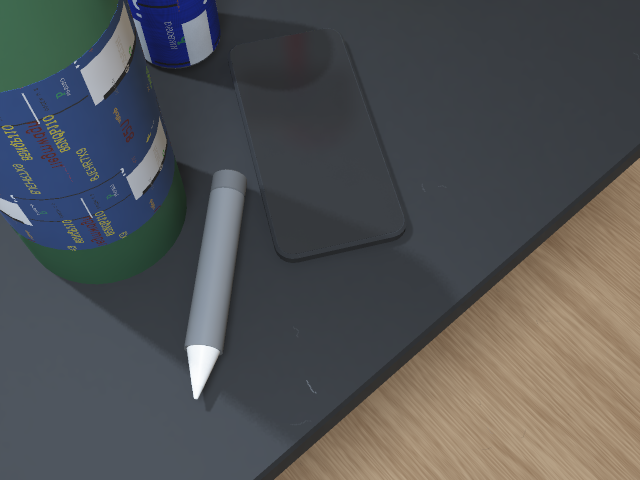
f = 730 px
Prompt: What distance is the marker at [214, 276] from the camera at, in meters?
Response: Around 0.359 m.

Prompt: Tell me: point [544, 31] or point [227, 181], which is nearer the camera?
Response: Point [227, 181] sits closer.

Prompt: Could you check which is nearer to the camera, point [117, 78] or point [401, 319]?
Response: Point [117, 78], it seems.

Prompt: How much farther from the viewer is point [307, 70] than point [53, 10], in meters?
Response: Around 0.207 m deeper.

